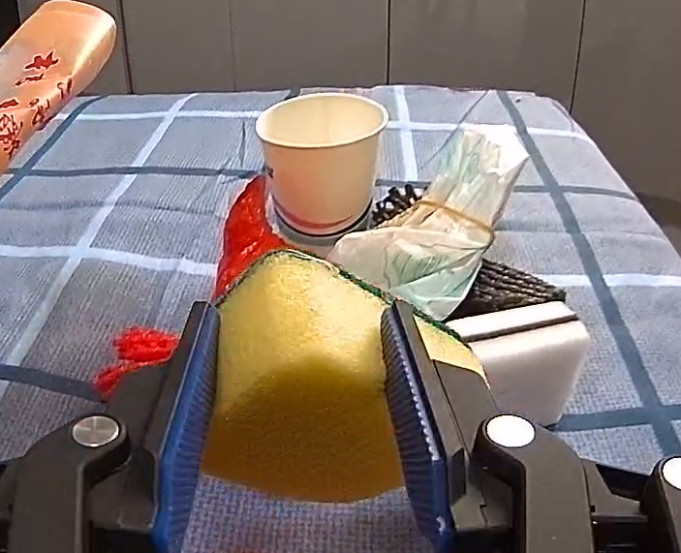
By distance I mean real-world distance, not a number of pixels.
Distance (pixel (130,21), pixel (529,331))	1633 millimetres
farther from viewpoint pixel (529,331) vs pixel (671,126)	pixel (671,126)
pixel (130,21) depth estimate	1521 millimetres
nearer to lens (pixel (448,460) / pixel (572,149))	pixel (448,460)
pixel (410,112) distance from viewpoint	523 millimetres
